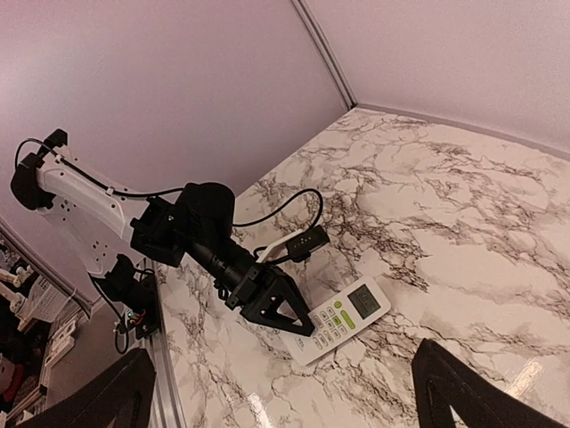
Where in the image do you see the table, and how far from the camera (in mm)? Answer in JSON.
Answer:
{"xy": [285, 397], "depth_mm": 337}

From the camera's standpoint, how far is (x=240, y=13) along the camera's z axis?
684 mm

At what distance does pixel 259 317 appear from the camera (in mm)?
359

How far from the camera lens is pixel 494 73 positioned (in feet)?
1.317

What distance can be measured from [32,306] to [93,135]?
2.406ft

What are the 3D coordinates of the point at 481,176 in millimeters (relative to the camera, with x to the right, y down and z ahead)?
(326, -56, 416)

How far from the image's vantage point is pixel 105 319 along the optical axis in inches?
27.60

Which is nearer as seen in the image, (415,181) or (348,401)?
(348,401)

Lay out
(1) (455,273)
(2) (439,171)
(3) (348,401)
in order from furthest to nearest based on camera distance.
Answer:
(2) (439,171)
(1) (455,273)
(3) (348,401)

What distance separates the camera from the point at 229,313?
0.500m

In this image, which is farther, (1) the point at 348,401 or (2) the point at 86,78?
(2) the point at 86,78

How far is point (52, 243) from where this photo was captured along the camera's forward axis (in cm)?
69.4

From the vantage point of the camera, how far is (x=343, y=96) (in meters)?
0.887

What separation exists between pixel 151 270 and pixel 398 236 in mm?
611

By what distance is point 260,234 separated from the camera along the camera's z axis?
620mm

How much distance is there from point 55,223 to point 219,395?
0.393m

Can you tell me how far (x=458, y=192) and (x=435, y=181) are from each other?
5.1cm

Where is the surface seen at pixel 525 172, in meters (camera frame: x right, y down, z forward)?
(0.387, -0.062, 0.369)
